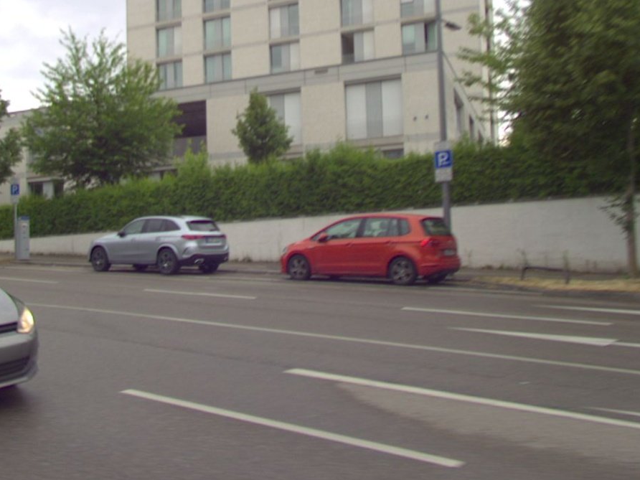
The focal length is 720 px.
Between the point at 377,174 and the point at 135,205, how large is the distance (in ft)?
37.4

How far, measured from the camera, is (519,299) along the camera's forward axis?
44.4 feet

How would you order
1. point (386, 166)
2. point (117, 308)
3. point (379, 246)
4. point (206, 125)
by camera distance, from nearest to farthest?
point (117, 308), point (379, 246), point (386, 166), point (206, 125)

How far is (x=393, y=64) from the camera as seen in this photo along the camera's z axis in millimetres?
36421

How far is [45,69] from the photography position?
104 ft

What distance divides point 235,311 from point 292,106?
91.6ft

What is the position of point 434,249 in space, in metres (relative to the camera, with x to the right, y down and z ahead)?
(2.35, 0.18, 15.57)

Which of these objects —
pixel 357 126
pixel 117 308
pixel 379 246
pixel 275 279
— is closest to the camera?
pixel 117 308

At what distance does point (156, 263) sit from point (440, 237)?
8.07m

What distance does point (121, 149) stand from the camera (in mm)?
33883

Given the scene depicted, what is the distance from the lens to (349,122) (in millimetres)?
37299

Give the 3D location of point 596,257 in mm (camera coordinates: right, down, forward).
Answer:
(7195, 412, 20185)

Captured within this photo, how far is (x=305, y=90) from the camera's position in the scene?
37.7 meters

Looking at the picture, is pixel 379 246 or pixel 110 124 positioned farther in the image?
pixel 110 124

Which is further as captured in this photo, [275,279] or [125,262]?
[125,262]

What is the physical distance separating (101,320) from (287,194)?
1552 cm

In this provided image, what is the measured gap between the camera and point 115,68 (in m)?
32.9

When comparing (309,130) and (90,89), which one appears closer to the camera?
(90,89)

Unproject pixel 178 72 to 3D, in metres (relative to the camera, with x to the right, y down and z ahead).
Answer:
(-13.65, -15.71, 67.23)

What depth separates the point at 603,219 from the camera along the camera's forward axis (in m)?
20.1

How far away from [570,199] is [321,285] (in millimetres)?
8020

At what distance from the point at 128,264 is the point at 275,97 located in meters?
20.2

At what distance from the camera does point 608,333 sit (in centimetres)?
932
